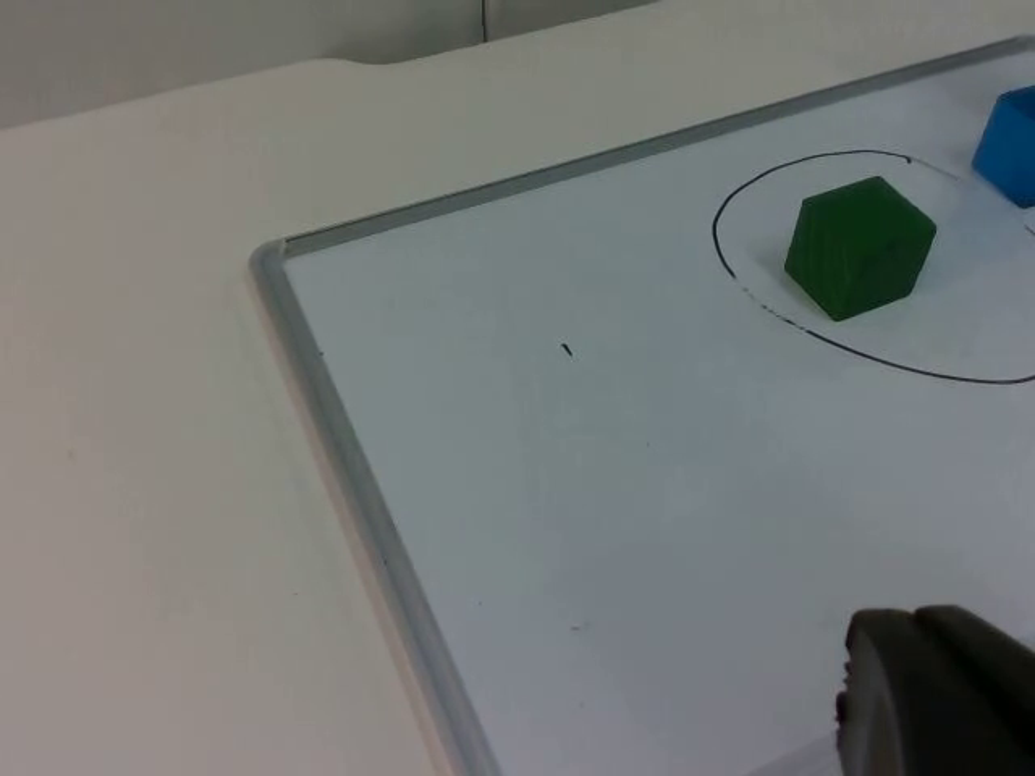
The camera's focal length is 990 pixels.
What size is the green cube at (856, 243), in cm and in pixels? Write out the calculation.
True size ≈ 7.8 cm
Edges: (810, 197), (907, 295)
Size in pixels = √((907 - 810)² + (295 - 197)²) = 138 px
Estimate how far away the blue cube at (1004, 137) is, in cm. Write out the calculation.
True size ≈ 5.7 cm
Edges: (1004, 96), (1004, 193)
Size in pixels = 193 - 96 = 97 px
Distance = focal length × true size / size in pixels = 990 × 5.7 / 97 = 58.2 cm
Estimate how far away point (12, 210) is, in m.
0.609
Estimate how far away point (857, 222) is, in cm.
51.0
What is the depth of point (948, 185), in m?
0.620
